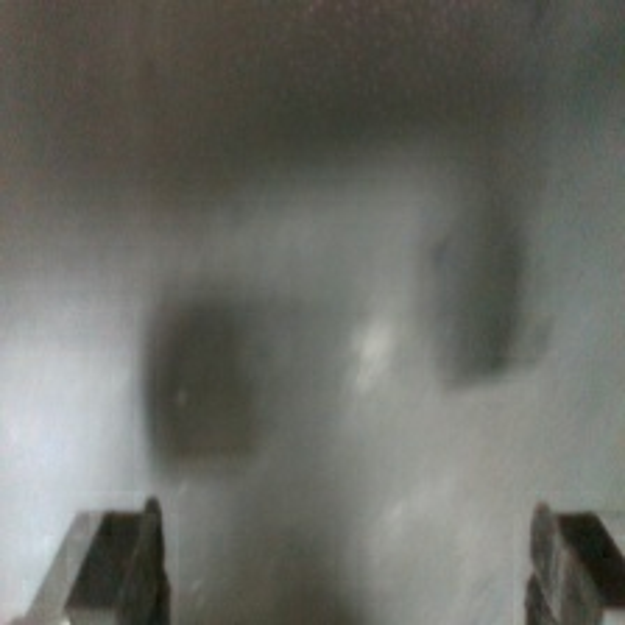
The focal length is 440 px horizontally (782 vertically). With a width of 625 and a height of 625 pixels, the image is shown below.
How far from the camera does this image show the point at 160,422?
0.095 meters

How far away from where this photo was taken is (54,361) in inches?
3.49

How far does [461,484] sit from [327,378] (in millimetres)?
38

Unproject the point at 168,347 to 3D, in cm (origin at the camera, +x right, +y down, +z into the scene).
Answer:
(-3.1, 0.5, 9.1)

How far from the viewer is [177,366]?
9.2 cm

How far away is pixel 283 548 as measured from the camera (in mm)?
107

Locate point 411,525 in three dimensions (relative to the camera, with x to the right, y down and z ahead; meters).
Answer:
(0.023, 0.030, 0.109)

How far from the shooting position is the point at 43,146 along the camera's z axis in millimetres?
79

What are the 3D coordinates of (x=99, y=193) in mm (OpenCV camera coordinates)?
(-41, -12, 82)

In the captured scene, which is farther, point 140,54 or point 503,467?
point 503,467

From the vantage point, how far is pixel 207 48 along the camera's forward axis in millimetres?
78

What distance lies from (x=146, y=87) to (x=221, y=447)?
0.045m

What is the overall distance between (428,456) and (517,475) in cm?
2.4

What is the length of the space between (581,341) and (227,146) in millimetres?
83

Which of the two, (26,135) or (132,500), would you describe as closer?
(26,135)

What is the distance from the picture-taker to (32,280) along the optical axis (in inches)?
3.31

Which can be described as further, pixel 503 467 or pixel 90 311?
pixel 503 467

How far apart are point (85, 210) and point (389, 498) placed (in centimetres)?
7.5

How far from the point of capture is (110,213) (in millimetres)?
83

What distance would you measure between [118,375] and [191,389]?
0.015 metres

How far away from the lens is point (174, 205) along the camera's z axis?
0.277 ft
